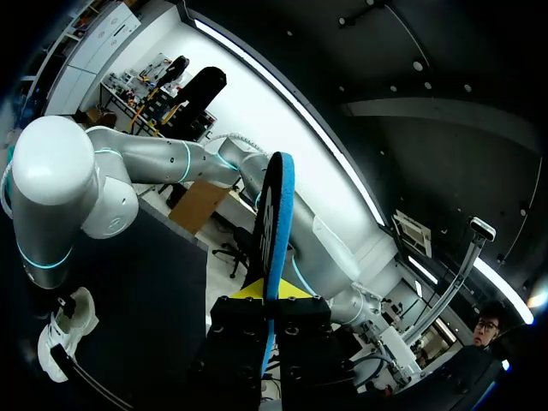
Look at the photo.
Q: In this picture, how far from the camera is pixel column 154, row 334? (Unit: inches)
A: approximately 14 in
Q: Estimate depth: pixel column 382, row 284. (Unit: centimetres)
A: approximately 520 cm
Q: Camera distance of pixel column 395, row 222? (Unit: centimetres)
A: approximately 326 cm
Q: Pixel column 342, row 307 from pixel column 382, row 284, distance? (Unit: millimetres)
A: approximately 6561 mm
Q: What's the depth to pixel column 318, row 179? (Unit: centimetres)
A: approximately 354 cm
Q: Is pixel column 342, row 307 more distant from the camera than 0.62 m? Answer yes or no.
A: no
